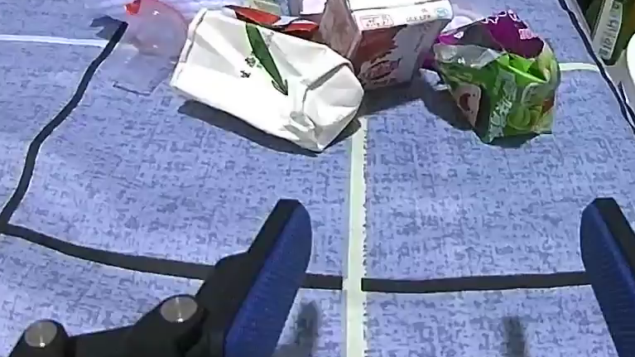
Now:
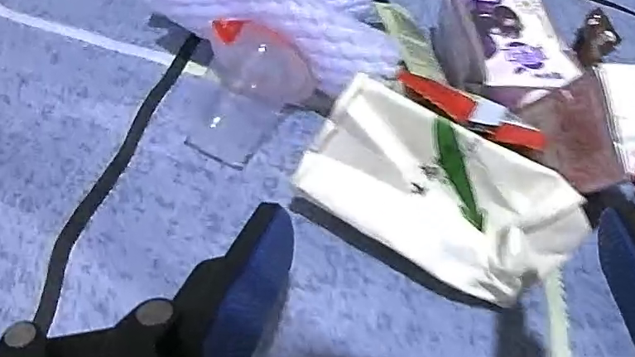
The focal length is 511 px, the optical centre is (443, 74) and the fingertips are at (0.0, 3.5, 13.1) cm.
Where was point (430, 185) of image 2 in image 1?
[251, 70]
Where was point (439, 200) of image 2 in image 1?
[258, 79]
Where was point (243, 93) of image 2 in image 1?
[152, 54]
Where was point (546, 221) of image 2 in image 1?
[322, 78]
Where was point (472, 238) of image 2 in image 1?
[281, 100]
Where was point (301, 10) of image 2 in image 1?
out of view
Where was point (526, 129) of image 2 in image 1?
[307, 24]
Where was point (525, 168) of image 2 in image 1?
[304, 46]
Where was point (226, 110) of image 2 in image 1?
[141, 65]
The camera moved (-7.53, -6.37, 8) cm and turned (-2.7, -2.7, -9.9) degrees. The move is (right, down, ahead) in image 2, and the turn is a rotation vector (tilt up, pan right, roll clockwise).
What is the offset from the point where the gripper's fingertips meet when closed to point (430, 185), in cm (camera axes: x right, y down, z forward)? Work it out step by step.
In image 1: (251, 70)
Lens distortion: small
Corrected for the turn = (251, 70) rotated by (2.7, 2.7, 9.9) degrees = (283, 16)
Shift in y = 16 - 185 = -169 px
Pixels from centre = 16 - 74 = -58 px
Depth = (focal length × move down - pixels from centre × move ahead) / shift = (511 × (-6.37) - (-58) × 8) / (-169) = (-3255.07 - (-464)) / (-169) = -2791.07 / (-169) = 16.5 cm
Right of the camera = (x - centre x) × depth / focal length = (430 - 443) × 16.5 / 511 = -0.4 cm
Down from the camera = (y - centre y) × depth / focal length = (185 - 74) × 16.5 / 511 = 3.6 cm
From the fingertips = (right, down, depth) - fingertips = (-0.4, 3.6, 16.5) - (0.0, 3.5, 13.1) = (-0.4, 0.1, 3.4) cm
Between the fingers? no
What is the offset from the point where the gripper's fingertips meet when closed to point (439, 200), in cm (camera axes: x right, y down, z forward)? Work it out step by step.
In image 1: (258, 79)
Lens distortion: small
Corrected for the turn = (258, 79) rotated by (2.7, 2.7, 9.9) degrees = (288, 26)
Shift in y = 26 - 200 = -174 px
Pixels from centre = 26 - 74 = -48 px
Depth = (focal length × move down - pixels from centre × move ahead) / shift = (511 × (-6.37) - (-48) × 8) / (-174) = (-3255.07 - (-384)) / (-174) = -2871.07 / (-174) = 16.5 cm
Right of the camera = (x - centre x) × depth / focal length = (439 - 443) × 16.5 / 511 = -0.1 cm
Down from the camera = (y - centre y) × depth / focal length = (200 - 74) × 16.5 / 511 = 4.1 cm
From the fingertips = (right, down, depth) - fingertips = (-0.1, 4.1, 16.5) - (0.0, 3.5, 13.1) = (-0.1, 0.6, 3.4) cm
Between the fingers? no
